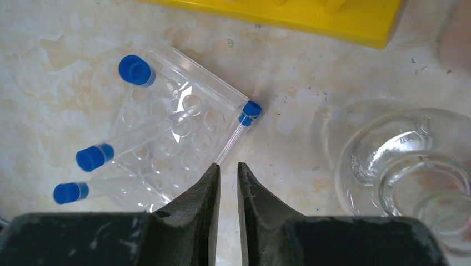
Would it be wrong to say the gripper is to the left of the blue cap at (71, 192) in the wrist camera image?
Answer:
yes
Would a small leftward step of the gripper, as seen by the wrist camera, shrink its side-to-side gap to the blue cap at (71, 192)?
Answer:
yes
